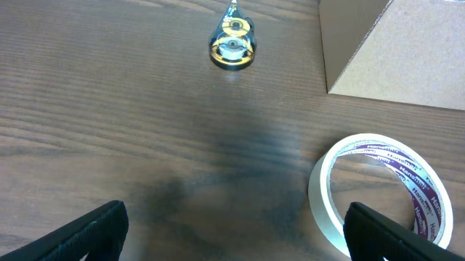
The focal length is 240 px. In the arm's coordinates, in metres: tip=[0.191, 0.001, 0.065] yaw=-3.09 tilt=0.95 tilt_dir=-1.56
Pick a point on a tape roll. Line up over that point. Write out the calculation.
Tape roll: at (373, 145)
Spot straight below the gripper: (225, 231)
Offset right in the picture ≈ 0.112 m
Offset up in the picture ≈ 0.062 m
Picture right, in the arm's axes = (cos(yaw), sin(yaw)) = (cos(-3.09), sin(-3.09)) = (-0.999, -0.052)
Picture up, in the arm's axes = (-sin(yaw), cos(yaw)) = (0.052, -0.999)
Move = offset right · picture right + offset up · picture up = 0.112 · (-0.999, -0.052) + 0.062 · (0.052, -0.999) = (-0.109, -0.068) m
New position = tip + move = (0.191, 0.001) + (-0.109, -0.068) = (0.082, -0.067) m
Length of the move = √((-0.109)² + (-0.068)²) = 0.128 m
Lined up before the move (within 0.02 m)? 0.128 ≥ 0.02, so no
